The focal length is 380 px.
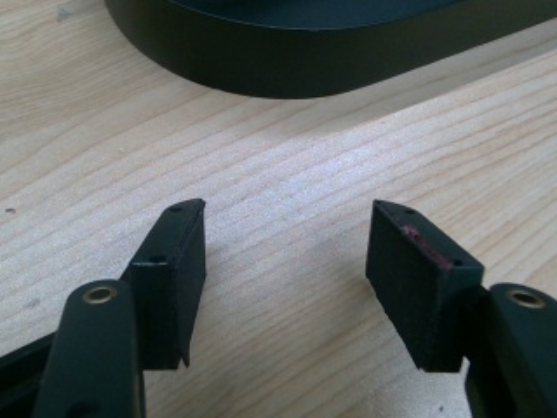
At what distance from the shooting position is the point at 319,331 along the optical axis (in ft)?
0.339

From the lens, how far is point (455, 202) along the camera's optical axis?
0.127 metres

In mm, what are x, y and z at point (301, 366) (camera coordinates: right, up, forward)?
(6, -41, 99)

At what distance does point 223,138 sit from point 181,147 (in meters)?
0.014

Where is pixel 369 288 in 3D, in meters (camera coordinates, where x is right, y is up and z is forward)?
(0.026, -0.023, 0.110)

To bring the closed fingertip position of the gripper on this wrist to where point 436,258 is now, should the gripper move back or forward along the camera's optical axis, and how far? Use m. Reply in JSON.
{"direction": "back", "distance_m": 0.043}

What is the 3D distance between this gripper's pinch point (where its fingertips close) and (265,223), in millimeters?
6

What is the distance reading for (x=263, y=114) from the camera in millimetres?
133

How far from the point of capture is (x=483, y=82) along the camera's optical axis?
6.01 inches

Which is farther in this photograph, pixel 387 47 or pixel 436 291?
pixel 387 47

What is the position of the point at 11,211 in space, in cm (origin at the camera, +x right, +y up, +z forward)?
(-8.0, -0.1, 10.6)

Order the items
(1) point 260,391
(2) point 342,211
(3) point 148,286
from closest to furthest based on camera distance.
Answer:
(3) point 148,286 < (1) point 260,391 < (2) point 342,211

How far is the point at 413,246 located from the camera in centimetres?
7.6

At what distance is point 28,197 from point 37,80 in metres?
0.047

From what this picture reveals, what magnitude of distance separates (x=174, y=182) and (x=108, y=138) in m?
0.028

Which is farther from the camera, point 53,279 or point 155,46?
point 155,46

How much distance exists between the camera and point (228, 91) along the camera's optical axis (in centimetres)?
13.5

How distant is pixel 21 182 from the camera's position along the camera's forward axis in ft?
0.361

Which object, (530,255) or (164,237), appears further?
(530,255)

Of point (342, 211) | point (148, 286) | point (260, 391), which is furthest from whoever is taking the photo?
point (342, 211)

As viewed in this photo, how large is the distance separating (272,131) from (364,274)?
2.21 inches

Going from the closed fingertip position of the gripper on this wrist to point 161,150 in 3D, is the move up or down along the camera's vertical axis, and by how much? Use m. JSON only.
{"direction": "up", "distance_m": 0.026}

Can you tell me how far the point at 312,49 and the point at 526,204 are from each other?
8.7 centimetres

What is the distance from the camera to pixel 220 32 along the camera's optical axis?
4.44 inches

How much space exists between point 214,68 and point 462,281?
0.099 meters

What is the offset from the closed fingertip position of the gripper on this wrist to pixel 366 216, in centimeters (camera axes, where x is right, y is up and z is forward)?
(2.5, 0.4, 0.7)

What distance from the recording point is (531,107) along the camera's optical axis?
0.150 metres
